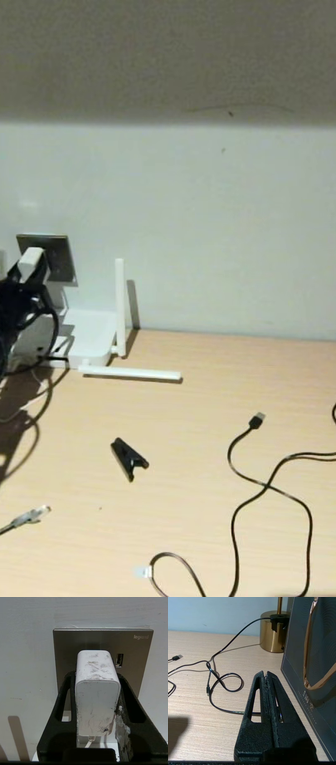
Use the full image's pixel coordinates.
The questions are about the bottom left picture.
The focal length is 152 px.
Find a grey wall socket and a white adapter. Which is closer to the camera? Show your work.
Grey wall socket: pixel (102, 641), depth ≈ 13.6 cm
White adapter: pixel (97, 690), depth ≈ 9.8 cm
Compare the depths: 9.8 < 13.6
Closer to the camera: white adapter
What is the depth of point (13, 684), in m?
0.166
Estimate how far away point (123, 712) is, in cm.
9.0
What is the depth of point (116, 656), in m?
0.143
